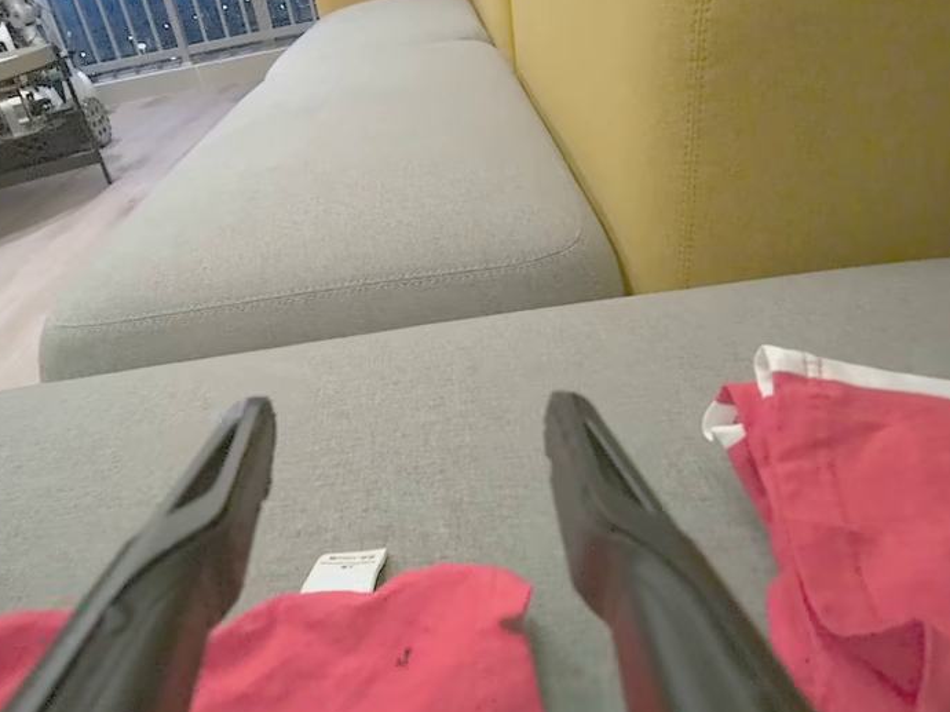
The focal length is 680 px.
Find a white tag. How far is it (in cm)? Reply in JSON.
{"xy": [344, 572], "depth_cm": 26.0}
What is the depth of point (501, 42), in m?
1.485
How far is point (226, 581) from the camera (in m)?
0.085
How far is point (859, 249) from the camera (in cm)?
47.2
